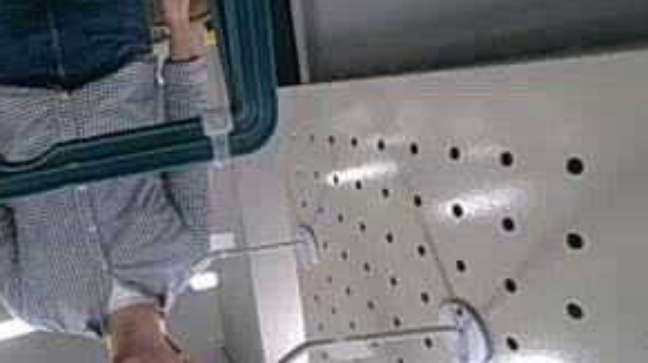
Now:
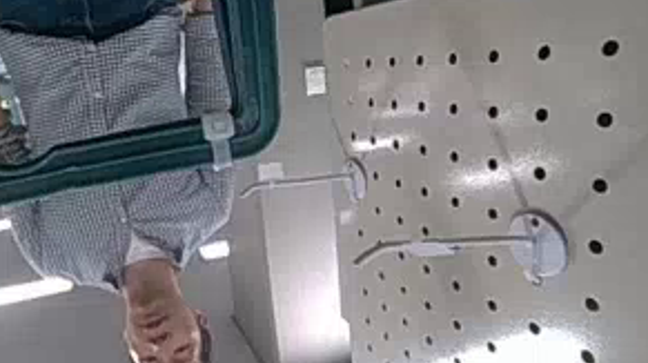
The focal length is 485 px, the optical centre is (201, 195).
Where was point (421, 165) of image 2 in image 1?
[362, 242]
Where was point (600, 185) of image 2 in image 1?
[510, 285]
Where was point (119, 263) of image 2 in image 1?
[101, 311]
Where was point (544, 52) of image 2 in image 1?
[454, 153]
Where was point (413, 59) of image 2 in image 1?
[348, 140]
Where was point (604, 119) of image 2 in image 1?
[508, 223]
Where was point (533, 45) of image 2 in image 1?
[445, 145]
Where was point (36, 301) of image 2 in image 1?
[23, 338]
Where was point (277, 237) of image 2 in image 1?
[263, 269]
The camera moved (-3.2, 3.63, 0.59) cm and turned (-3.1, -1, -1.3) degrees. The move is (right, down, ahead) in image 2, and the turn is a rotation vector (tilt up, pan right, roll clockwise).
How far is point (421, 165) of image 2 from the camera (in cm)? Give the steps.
Same point in image 1: (362, 242)
Lens distortion: small
Without the rotation = (362, 242) rotated by (3.1, 1, 1.3) degrees = (370, 220)
Parallax in y = 220 - 165 = 55 px
Pixels from centre = 220 - 195 = 25 px
Depth = (focal length * move down - pixels from centre * move ahead) / parallax = (485 * 3.63 - 25 * 0.59) / 55 = (1760.55 - 14.75) / 55 = 1745.8 / 55 = 31.7 cm
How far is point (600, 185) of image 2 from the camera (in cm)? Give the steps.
Same point in image 1: (510, 285)
Lens distortion: small
Without the rotation = (510, 285) rotated by (3.1, 1, 1.3) degrees = (517, 266)
Parallax in x = 517 - 600 = -83 px
Pixels from centre = 517 - 201 = 316 px
Depth = (focal length * move right - pixels from centre * move ahead) / parallax = (485 * (-3.2) - 316 * 0.59) / (-83) = (-1552 - 186.44) / (-83) = -1738.44 / (-83) = 20.9 cm
